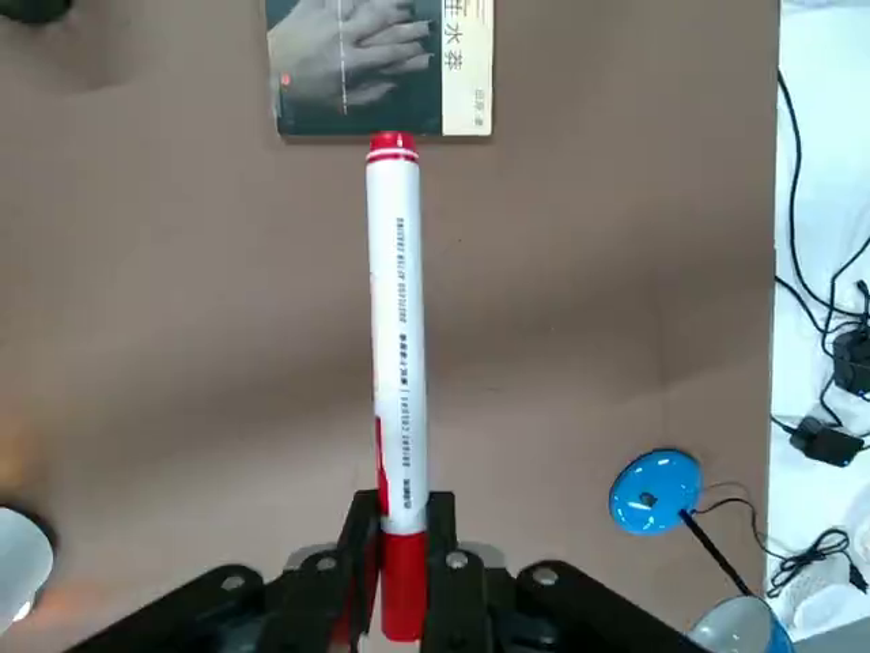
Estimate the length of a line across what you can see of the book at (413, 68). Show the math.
True size ~ 21.0 cm
Edges: (269, 68), (491, 68)
Size in pixels = 491 - 269 = 222 px
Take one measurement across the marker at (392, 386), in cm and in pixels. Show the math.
True size ~ 1.4 cm
Edges: (373, 387), (424, 386)
Size in pixels = sqrt((424 - 373)**2 + (387 - 386)**2) = 51 px
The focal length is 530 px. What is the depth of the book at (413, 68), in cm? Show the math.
Depth = focal length * true size / size in pixels = 530 * 21.0 / 222 = 50.1 cm
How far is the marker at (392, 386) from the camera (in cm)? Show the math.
Depth = focal length * true size / size in pixels = 530 * 1.4 / 51 = 14.5 cm
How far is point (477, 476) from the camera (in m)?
0.691
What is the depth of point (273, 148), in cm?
51.5
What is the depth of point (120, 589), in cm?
65.3
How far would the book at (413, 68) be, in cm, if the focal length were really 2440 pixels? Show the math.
Depth = focal length * true size / size in pixels = 2440 * 21.0 / 222 = 230.8 cm
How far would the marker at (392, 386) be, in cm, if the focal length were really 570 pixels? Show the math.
Depth = focal length * true size / size in pixels = 570 * 1.4 / 51 = 15.6 cm
